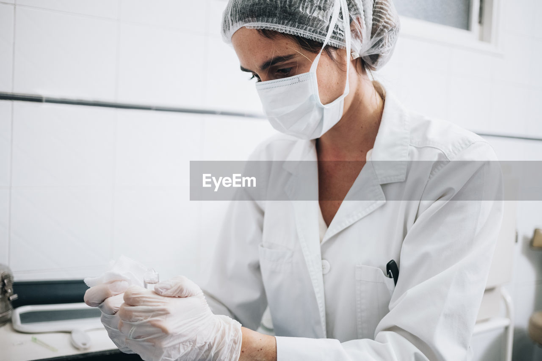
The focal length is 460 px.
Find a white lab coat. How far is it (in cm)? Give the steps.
Location: (360, 252)
Opposite edges: (213, 309), (501, 202)
Span in the image = √((501 - 213)² + (309 - 202)²) = 307 px
Real span ≈ 43.7 cm
Depth = focal length × real span / span in the image = 460 × 43.7 / 307 = 65.5 cm
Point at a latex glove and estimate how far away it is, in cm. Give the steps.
Location: (176, 324)
Opposite edges: (120, 307), (240, 343)
Span in the image = √((240 - 120)² + (343 - 307)²) = 125 px
Real span ≈ 14.4 cm
Depth = focal length × real span / span in the image = 460 × 14.4 / 125 = 53.0 cm
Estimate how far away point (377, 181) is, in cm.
67.0
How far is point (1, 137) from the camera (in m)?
0.838
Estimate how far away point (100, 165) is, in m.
0.910
